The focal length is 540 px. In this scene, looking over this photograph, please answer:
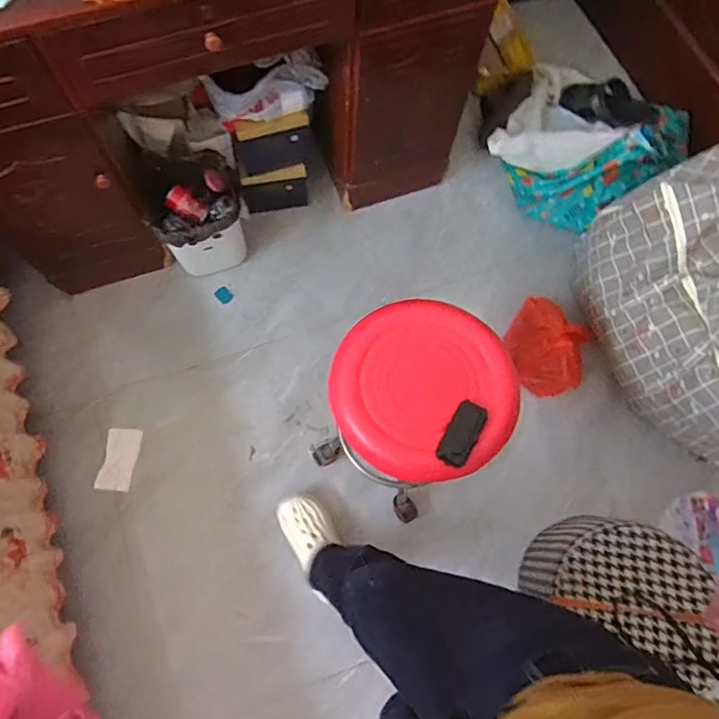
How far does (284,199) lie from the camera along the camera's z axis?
1488 mm

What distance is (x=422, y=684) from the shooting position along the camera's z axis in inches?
26.04

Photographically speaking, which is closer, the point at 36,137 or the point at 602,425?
the point at 36,137

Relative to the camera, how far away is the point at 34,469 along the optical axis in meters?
1.216

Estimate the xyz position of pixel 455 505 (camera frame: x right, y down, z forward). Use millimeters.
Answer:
(232, 354, 1314)

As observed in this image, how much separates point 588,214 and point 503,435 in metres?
0.893

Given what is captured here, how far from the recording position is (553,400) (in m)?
1.405

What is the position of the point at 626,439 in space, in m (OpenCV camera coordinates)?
(0.679, 0.203, 1.389)

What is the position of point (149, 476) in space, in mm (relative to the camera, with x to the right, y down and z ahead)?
(-521, 288, 1324)

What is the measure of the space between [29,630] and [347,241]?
1157 mm

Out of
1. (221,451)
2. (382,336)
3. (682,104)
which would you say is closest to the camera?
(382,336)

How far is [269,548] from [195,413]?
38.2 cm

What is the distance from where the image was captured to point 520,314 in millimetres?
1451

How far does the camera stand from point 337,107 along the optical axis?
127.0 centimetres

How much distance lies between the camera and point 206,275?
1490 mm

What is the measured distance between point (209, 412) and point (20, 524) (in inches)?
18.29

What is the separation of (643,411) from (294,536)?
934mm

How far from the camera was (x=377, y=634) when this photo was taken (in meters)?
0.755

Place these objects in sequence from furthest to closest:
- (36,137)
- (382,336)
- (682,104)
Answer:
(682,104)
(36,137)
(382,336)

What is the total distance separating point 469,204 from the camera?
158.6 cm

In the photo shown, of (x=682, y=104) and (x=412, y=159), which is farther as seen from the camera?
(x=682, y=104)

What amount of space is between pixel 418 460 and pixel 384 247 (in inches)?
34.36
